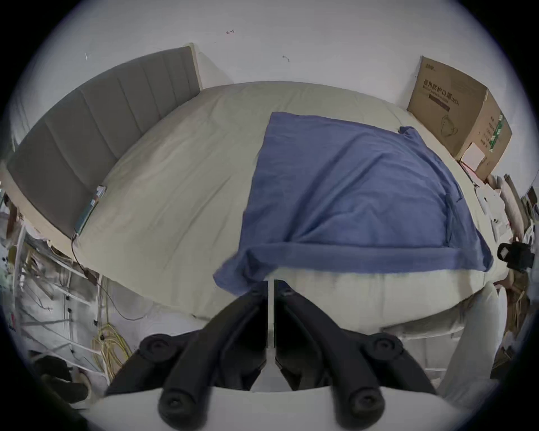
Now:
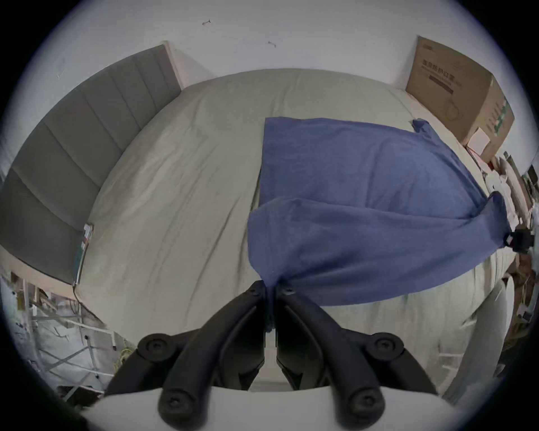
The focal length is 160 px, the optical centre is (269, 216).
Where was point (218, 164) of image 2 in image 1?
[226, 145]
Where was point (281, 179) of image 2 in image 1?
[274, 157]
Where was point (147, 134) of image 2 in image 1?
[167, 122]
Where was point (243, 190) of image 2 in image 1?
[243, 163]
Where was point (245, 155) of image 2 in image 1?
[249, 141]
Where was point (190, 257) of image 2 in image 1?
[192, 205]
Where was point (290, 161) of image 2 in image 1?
[283, 146]
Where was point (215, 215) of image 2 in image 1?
[218, 178]
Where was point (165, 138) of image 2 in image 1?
[184, 125]
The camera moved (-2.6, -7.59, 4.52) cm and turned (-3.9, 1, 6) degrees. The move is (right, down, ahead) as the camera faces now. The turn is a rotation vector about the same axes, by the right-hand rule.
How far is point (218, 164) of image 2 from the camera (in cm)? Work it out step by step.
Match in image 1: (226, 145)
Lens distortion: too large to triangulate
Depth by eye ≈ 27.3 cm
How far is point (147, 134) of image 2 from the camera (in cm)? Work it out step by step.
Match in image 1: (167, 122)
Lens distortion: too large to triangulate
Depth by eye ≈ 41.8 cm
